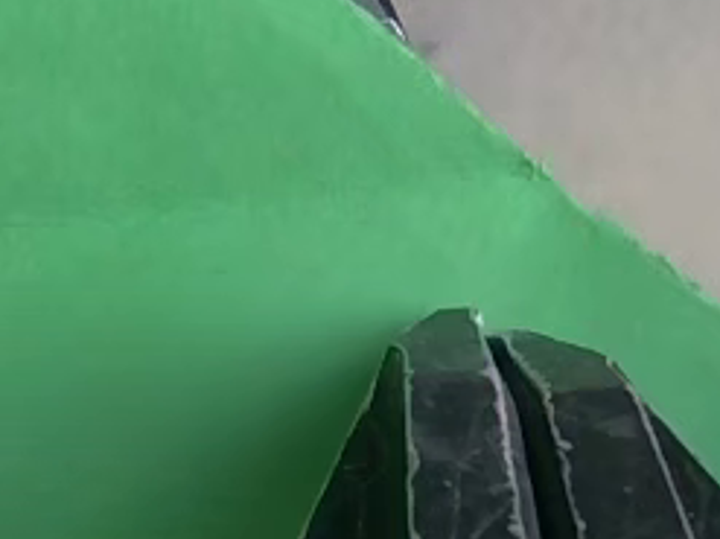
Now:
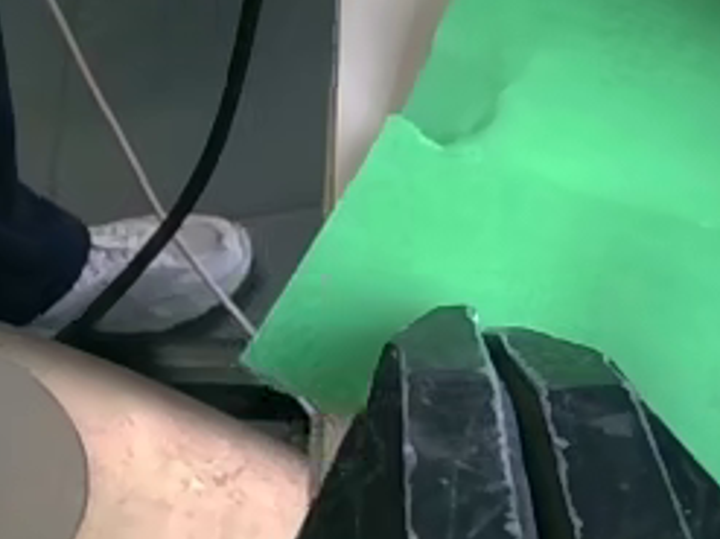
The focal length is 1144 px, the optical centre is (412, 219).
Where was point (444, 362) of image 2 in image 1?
on the gripper
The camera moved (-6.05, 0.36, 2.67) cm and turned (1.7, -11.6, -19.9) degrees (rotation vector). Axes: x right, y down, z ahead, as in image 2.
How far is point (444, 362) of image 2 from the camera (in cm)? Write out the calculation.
Same point in image 1: it moves with the camera, so can't triangulate
Depth ~ 7.9 cm
